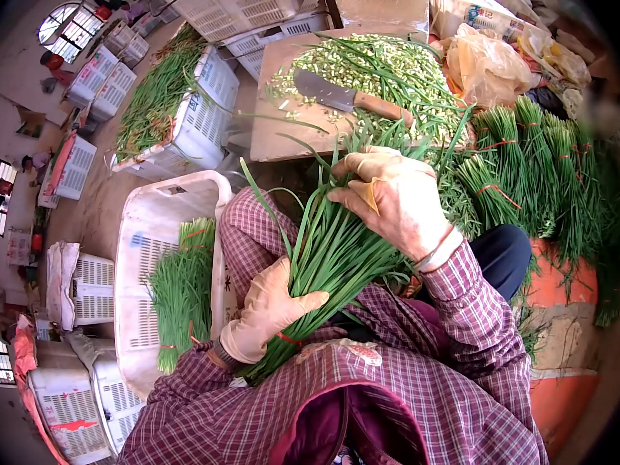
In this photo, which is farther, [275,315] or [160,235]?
[160,235]

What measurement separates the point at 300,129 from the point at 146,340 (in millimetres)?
830

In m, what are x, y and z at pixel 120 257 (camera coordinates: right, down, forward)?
(-0.606, 0.080, 0.587)

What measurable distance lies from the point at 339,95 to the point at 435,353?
49.7cm

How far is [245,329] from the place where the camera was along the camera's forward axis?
26.4cm

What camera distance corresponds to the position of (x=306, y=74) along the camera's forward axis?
0.451m

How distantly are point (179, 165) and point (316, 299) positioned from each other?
79.0 centimetres

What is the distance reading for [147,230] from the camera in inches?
27.52

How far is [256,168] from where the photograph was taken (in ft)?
3.004

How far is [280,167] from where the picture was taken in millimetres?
868

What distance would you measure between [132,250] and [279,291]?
2.157 feet

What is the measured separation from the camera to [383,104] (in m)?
0.366

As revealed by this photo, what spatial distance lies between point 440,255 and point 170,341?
837 mm

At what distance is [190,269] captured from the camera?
0.687 metres

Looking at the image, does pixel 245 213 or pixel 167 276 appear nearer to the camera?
pixel 245 213

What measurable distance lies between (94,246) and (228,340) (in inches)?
70.41

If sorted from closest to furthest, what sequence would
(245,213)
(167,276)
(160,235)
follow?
(245,213) < (167,276) < (160,235)

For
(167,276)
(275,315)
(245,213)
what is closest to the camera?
(275,315)

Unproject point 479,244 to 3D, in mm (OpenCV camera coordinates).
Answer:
(290, 19, 332)

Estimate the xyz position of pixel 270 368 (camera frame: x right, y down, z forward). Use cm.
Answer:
(-5.7, 20.4, 31.2)

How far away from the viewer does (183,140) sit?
27.24 inches

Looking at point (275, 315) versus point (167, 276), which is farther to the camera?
point (167, 276)

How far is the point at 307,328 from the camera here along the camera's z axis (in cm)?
31.8
